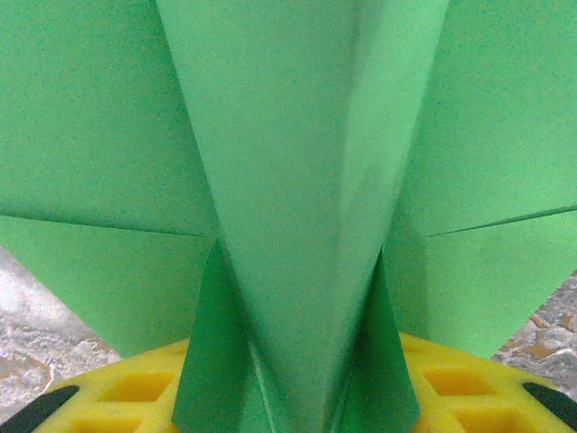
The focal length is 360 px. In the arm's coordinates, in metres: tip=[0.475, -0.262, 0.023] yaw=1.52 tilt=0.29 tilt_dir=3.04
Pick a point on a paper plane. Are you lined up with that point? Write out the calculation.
Paper plane: pixel (297, 181)
Going straight down, the gripper lands at: (297, 350)
Offset right in the picture ~ 0.001 m
Offset up in the picture ~ 0.046 m
Picture right, in the arm's axes = (cos(yaw), sin(yaw)) = (cos(1.52), sin(1.52)) = (0.051, 0.999)
Picture up, in the arm's axes = (-sin(yaw), cos(yaw)) = (-0.999, 0.051)
Move = offset right * picture right + offset up * picture up = 0.001 * (0.051, 0.999) + 0.046 * (-0.999, 0.051) = (-0.046, 0.003) m
Goal = tip + move = (0.475, -0.262) + (-0.046, 0.003) = (0.429, -0.259) m
Distance to move = sqrt((-0.046)**2 + 0.003**2) = 0.046 m
Lined up (within 0.02 m)? 0.046 >= 0.02, so no
